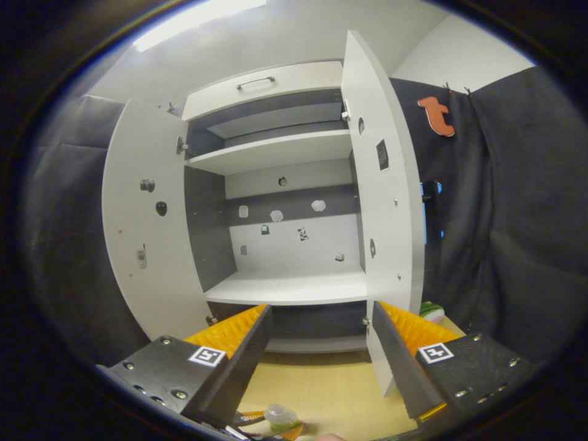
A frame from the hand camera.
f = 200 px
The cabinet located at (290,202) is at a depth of 76 cm.
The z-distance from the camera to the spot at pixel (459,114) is 61 cm.
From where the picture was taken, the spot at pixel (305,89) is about 42 cm away.
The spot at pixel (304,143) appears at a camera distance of 49 cm.
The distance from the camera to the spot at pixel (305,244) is 77 cm.
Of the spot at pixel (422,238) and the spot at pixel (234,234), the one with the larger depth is the spot at pixel (234,234).
